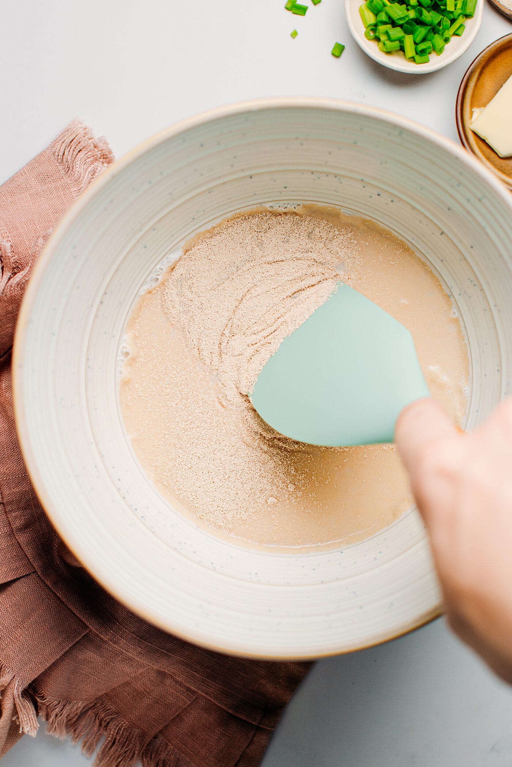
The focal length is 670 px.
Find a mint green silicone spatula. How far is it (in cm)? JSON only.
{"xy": [341, 375], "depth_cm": 26.7}
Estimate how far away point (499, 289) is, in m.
0.267
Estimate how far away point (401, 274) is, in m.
0.292
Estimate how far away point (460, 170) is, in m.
0.247
